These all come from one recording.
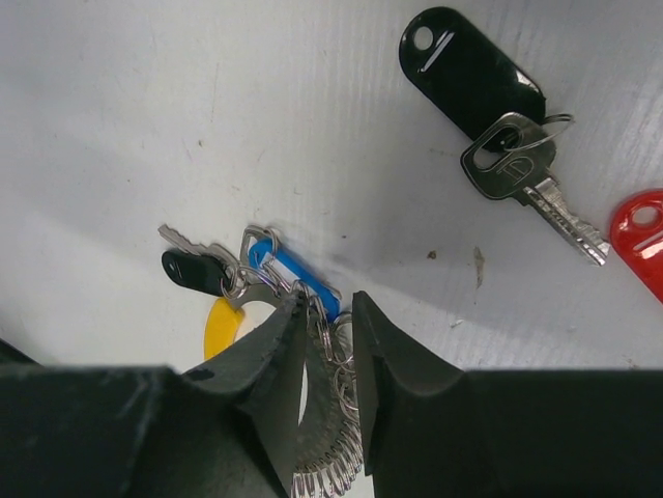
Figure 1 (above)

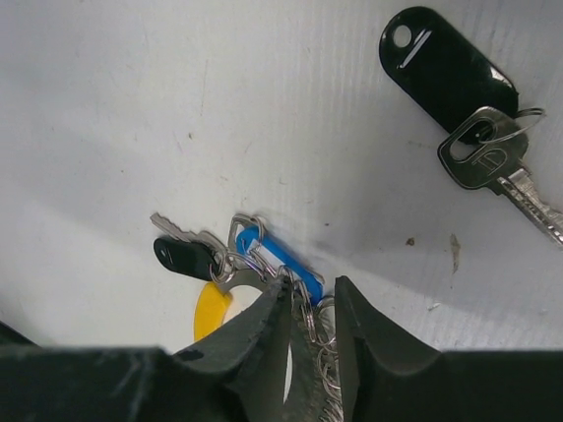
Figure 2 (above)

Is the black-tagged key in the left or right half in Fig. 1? right
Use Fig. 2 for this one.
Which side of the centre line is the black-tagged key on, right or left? right
